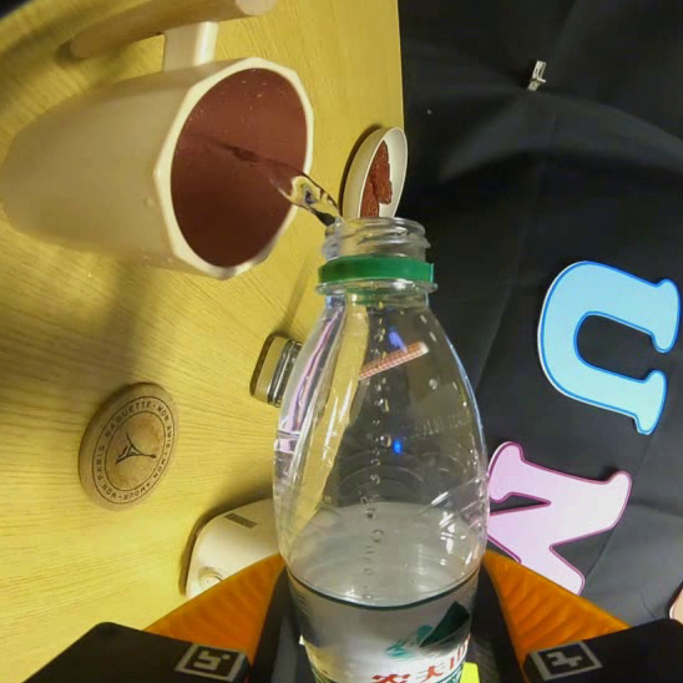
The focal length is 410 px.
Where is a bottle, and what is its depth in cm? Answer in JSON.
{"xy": [382, 505], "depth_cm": 9.4}
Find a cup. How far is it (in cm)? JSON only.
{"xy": [121, 181], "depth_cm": 6.7}
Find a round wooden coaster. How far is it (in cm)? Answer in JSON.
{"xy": [126, 445], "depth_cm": 22.3}
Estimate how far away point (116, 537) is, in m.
0.225
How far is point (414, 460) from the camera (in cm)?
9.5
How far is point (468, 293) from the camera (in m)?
0.696
